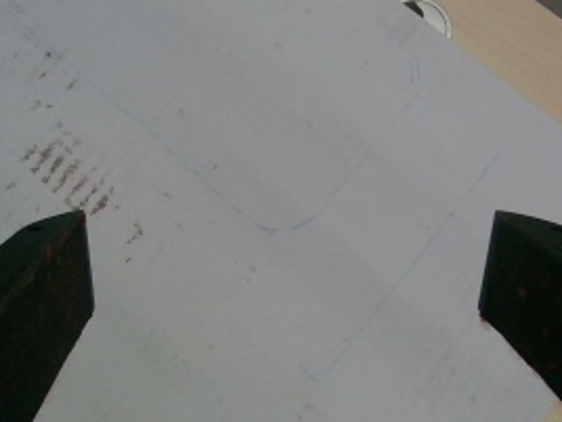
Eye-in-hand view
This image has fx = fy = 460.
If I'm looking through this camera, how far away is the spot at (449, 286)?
39.5 cm, roughly.
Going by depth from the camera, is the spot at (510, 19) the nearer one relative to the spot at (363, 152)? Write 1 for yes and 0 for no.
0
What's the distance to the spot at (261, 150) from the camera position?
Somewhere near 40.8 cm.
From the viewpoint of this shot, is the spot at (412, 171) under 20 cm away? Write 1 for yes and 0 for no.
0
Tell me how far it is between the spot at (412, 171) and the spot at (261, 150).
Around 13.5 cm, point to point.
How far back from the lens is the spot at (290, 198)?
Depth: 40.1 cm.
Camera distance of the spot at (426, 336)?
The spot at (426, 336) sits about 38.5 cm away.
